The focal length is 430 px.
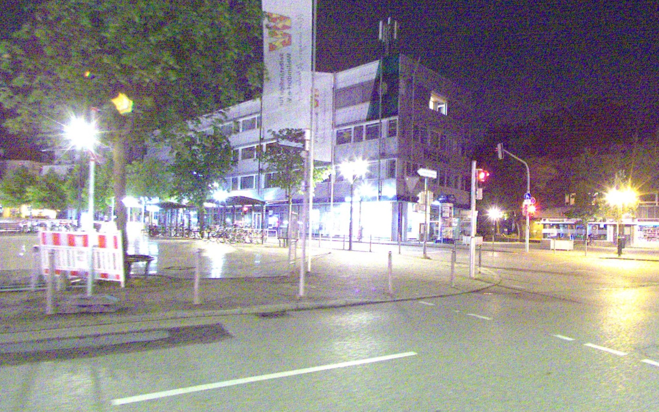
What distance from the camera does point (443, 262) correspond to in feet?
54.0

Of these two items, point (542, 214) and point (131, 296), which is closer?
point (131, 296)

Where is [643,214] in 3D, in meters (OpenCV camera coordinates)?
(34.78, 0.91, 45.68)

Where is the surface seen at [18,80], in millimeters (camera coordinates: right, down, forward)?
(-5432, -2098, 7970)

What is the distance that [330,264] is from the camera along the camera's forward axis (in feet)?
44.8

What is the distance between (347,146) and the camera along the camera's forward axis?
4190cm

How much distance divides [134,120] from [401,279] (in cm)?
717

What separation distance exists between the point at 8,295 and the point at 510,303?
877cm

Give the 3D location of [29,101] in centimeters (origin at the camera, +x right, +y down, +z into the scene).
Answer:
(-571, -191, 869)

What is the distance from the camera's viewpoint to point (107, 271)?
8841 millimetres

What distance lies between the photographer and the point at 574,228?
166 feet

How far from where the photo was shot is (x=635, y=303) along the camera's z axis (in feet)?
26.9

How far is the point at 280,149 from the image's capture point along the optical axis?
8244mm

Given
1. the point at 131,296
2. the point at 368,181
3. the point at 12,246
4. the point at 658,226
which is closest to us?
the point at 131,296

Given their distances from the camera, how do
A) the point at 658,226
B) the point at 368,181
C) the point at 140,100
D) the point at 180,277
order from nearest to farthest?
the point at 140,100
the point at 180,277
the point at 368,181
the point at 658,226

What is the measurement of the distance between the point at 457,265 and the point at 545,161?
117 ft

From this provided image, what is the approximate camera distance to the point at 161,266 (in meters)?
12.0

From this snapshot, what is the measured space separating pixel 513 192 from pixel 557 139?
25.7 m

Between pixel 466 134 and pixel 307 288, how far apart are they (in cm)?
4186

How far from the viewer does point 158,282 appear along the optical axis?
9.15m

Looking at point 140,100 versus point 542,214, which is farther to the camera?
point 542,214

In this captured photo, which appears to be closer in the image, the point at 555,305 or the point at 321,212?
the point at 555,305

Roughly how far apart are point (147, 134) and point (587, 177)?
140 feet
